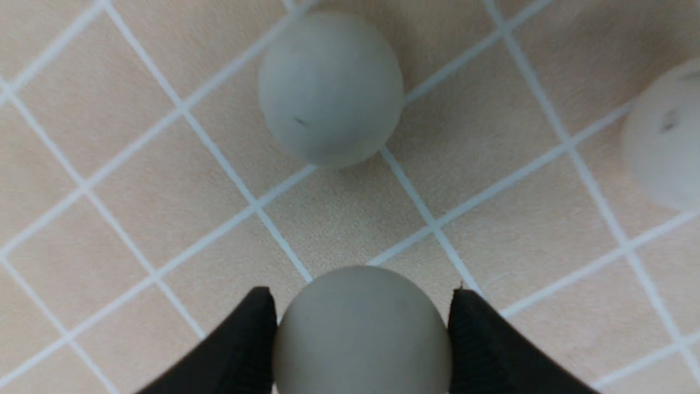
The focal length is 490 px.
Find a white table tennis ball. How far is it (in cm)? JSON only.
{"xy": [360, 329], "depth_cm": 9.6}
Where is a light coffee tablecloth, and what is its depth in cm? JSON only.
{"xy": [136, 180], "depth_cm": 16.8}
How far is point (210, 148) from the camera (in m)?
0.162
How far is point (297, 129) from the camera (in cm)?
12.3
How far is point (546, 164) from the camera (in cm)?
15.3
